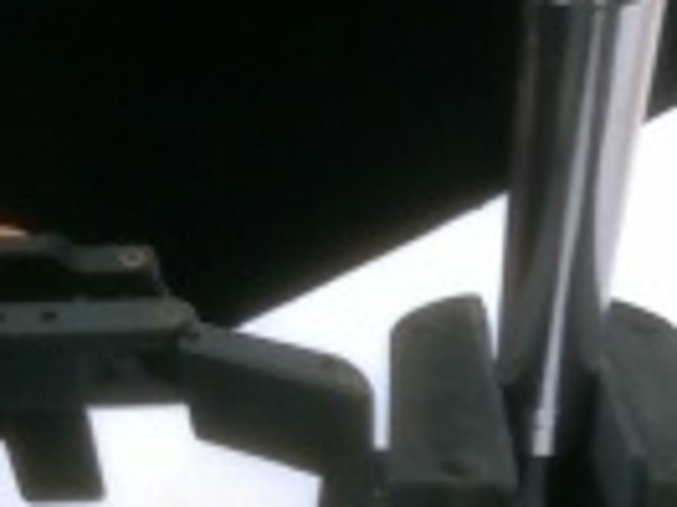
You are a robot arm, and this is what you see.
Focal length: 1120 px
Operator: Between the spot at (243, 258) and the spot at (212, 361), which is further from where the shot was taken?
Robot: The spot at (243, 258).
Operator: Between the spot at (74, 412) and the spot at (664, 197), which is further from where the shot was taken?
Robot: The spot at (664, 197).
Operator: Between the spot at (105, 53) and the spot at (58, 335), which is further from where the shot was taken?
Robot: The spot at (105, 53).
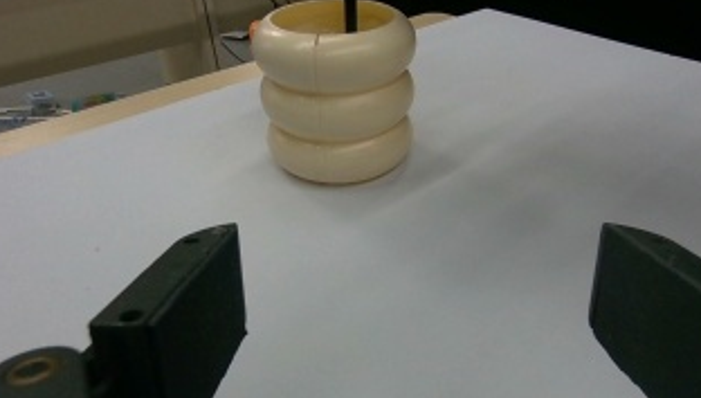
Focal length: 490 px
Operator: Between the spot at (142, 109) and the spot at (205, 64), which is further from where the shot was taken?
Robot: The spot at (205, 64).
Operator: Between the spot at (454, 396) and the spot at (171, 156), which is further from where the shot was taken?
Robot: The spot at (171, 156).
Operator: Between the spot at (466, 91) and the spot at (198, 336), which is further from where the shot was taken?
Robot: The spot at (466, 91).
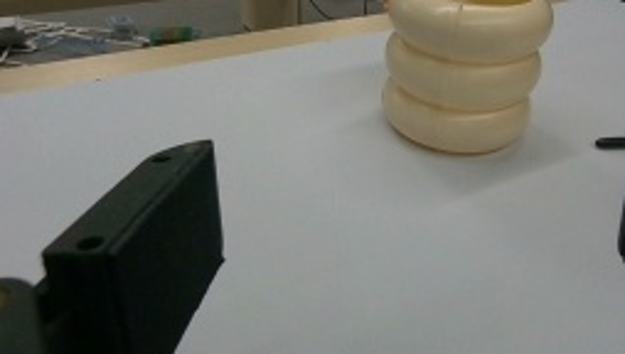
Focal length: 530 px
Operator: Between the spot at (547, 25) and the spot at (394, 335), which is further from where the shot was taken?
Robot: The spot at (547, 25).
Operator: Between the spot at (572, 333) and the spot at (488, 153), which is further from where the shot was taken?
Robot: The spot at (488, 153).
Operator: Between the spot at (166, 50) and the spot at (87, 315), which is further from where the shot was taken?
Robot: The spot at (166, 50).
